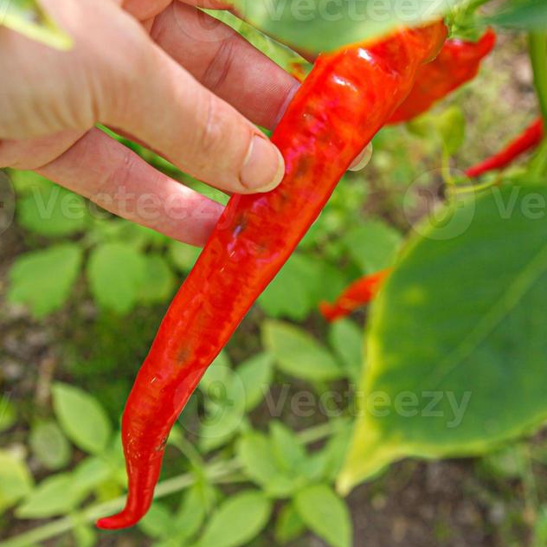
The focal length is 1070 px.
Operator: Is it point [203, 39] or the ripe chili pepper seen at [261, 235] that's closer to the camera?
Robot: the ripe chili pepper seen at [261, 235]
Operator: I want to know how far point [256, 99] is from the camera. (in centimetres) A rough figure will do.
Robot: 34 centimetres
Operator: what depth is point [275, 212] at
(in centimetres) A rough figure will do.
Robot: 28 centimetres
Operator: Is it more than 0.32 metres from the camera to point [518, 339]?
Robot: nope
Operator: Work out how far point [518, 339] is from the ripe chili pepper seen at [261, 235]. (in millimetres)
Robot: 120 millimetres
